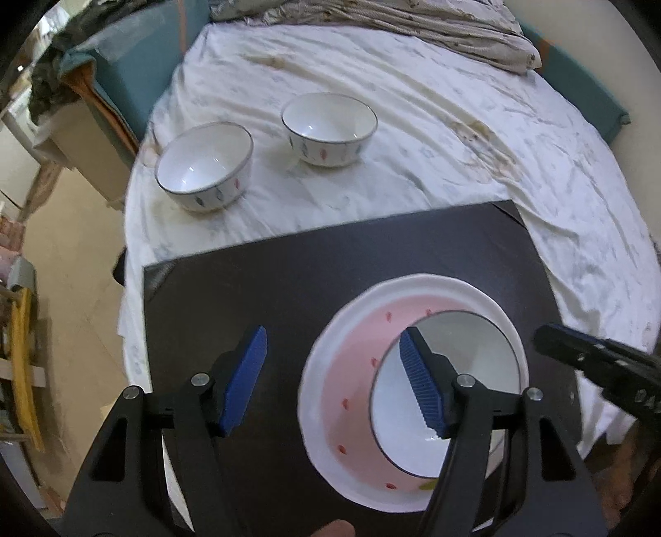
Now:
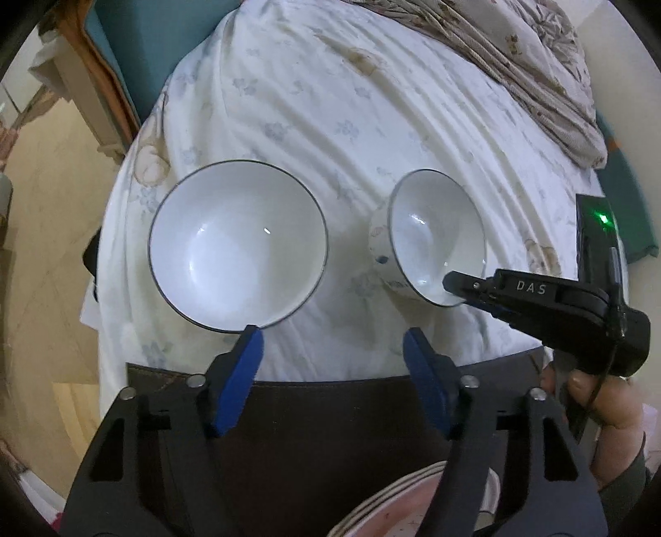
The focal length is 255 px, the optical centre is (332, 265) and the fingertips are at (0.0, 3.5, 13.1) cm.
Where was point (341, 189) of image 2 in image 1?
[272, 131]
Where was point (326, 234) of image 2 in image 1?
[251, 143]
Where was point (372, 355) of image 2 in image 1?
[315, 211]
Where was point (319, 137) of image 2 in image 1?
[253, 111]
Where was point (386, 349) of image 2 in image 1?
[325, 206]
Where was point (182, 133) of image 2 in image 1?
[168, 136]
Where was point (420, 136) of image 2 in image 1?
[325, 86]
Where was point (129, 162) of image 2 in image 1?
[137, 160]
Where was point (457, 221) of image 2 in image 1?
[353, 116]
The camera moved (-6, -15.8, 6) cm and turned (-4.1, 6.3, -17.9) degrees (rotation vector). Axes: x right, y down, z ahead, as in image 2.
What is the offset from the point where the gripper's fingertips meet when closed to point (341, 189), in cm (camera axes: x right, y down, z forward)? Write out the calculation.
Same point in image 1: (272, 131)
Lens distortion: too large to triangulate
Depth ≈ 22.8 cm
Right of the camera ≈ 0.8 cm
Down from the camera ≈ -7.0 cm
From the fingertips = (right, down, depth) − fingertips = (0.8, -7.0, 22.8) − (0.0, 3.5, 13.1) = (0.8, -10.5, 9.7) cm
Between the fingers? no
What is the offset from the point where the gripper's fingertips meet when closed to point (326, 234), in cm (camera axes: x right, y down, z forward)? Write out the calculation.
Same point in image 1: (251, 143)
Lens distortion: too large to triangulate
Depth ≈ 15.9 cm
Right of the camera = (x − centre x) × depth ÷ focal length = (326 − 332) × 15.9 ÷ 255 = -0.4 cm
Down from the camera = (y − centre y) × depth ÷ focal length = (234 − 265) × 15.9 ÷ 255 = -1.9 cm
From the fingertips = (right, down, depth) − fingertips = (-0.4, -1.9, 15.9) − (0.0, 3.5, 13.1) = (-0.4, -5.4, 2.8) cm
Between the fingers? no
